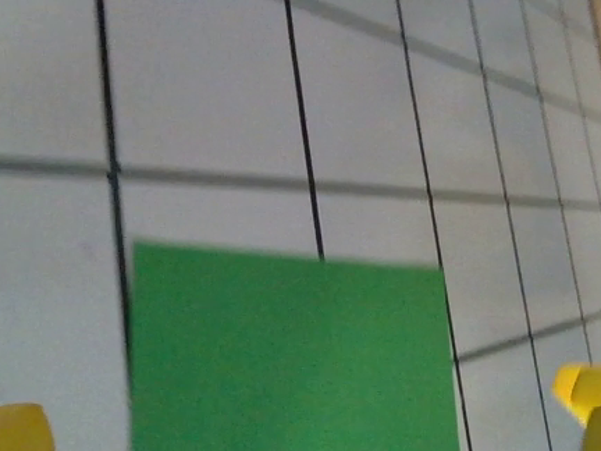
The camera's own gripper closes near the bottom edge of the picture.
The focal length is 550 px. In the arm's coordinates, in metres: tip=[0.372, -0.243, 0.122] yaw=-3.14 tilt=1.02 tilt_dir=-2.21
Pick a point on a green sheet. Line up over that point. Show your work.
Green sheet: at (297, 440)
Going straight down, the gripper lands at: (63, 414)
Offset right in the image ≈ 0.099 m
Offset up in the image ≈ -0.011 m
Image right, in the arm's axes = (cos(yaw), sin(yaw)) = (cos(-3.14), sin(-3.14)) = (-1.000, -0.002)
Image up, in the arm's axes = (-sin(yaw), cos(yaw)) = (0.002, -1.000)
Move = offset right × image right + offset up × image up = 0.099 × (-1.000, -0.002) + (-0.011) × (0.002, -1.000) = (-0.099, 0.011) m
New position = tip + move = (0.372, -0.243) + (-0.099, 0.011) = (0.273, -0.232) m
Distance to move = √((-0.099)² + 0.011²) = 0.100 m
Lined up already (within 0.02 m)? 0.100 ≥ 0.02, so no
